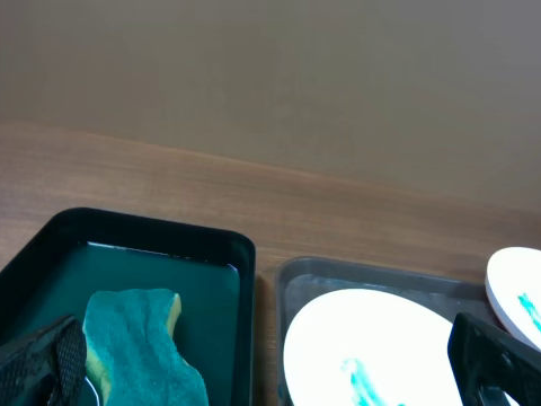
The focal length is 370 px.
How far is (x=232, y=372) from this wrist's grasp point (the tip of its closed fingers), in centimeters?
20.0

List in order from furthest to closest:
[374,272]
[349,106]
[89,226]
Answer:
[349,106], [374,272], [89,226]

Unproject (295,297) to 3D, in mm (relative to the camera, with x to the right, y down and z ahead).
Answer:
(24, 91, 354)

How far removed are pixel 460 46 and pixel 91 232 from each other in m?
0.540

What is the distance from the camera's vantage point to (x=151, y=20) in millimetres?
496

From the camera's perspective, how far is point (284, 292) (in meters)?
0.356

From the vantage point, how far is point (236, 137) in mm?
586

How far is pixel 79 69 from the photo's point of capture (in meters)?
0.526

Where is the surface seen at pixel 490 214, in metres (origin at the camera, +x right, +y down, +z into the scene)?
(0.377, 0.020, 0.625)

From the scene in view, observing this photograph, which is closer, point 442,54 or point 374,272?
point 374,272

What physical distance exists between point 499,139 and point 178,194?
0.520 metres

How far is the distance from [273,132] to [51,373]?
1.730 ft

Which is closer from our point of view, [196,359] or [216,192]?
[196,359]

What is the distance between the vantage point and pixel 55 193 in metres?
0.424

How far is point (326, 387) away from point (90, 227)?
25.0cm

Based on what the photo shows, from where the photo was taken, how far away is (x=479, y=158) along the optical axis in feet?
2.022

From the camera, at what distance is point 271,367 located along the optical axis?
0.929ft

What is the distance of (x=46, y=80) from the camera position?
533 millimetres

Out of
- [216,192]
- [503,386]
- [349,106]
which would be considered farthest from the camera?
[349,106]

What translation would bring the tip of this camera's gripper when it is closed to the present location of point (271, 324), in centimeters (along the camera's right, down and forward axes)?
(0.2, 7.3, 22.7)

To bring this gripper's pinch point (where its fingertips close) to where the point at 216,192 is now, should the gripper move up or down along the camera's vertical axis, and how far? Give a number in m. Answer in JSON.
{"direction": "up", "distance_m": 0.049}

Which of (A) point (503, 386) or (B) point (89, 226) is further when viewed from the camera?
(B) point (89, 226)

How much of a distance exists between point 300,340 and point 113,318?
14.1 centimetres

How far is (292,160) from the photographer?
61.0 cm

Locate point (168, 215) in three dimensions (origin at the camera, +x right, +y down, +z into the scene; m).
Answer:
(-0.121, 0.015, 0.432)

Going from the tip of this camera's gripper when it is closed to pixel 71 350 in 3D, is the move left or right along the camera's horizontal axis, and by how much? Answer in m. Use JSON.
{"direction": "left", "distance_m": 0.048}

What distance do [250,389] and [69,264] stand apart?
20.3cm
